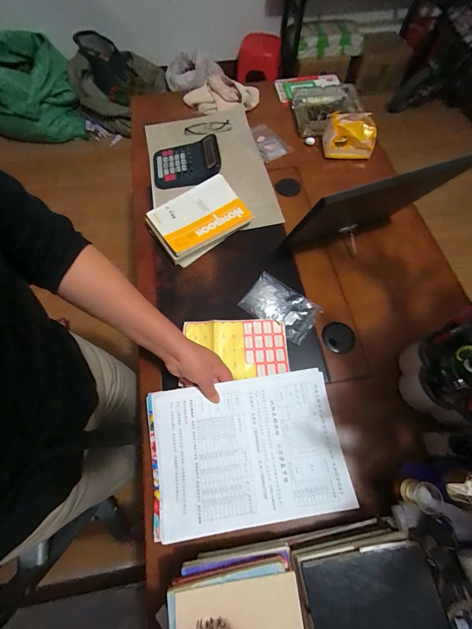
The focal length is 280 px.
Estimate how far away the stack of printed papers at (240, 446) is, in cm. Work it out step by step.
Endpoints: (152, 473), (338, 439)
Actual size ≈ 30.6 cm
Apparent size = sqrt((338 - 152)^2 + (473 - 439)^2) = 189 px
Depth = focal length * actual size / apparent size = 280 * 30.6 / 189 = 45.3 cm
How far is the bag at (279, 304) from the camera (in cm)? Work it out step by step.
Endpoints: (251, 288), (311, 329)
Actual size ≈ 15.2 cm
Apparent size = sqrt((311 - 251)^2 + (329 - 288)^2) = 73 px
Depth = focal length * actual size / apparent size = 280 * 15.2 / 73 = 58.3 cm
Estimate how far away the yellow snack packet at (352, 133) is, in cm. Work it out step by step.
Endpoints: (322, 135), (376, 135)
Actual size ≈ 14.4 cm
Apparent size = 376 - 322 = 54 px
Depth = focal length * actual size / apparent size = 280 * 14.4 / 54 = 74.7 cm
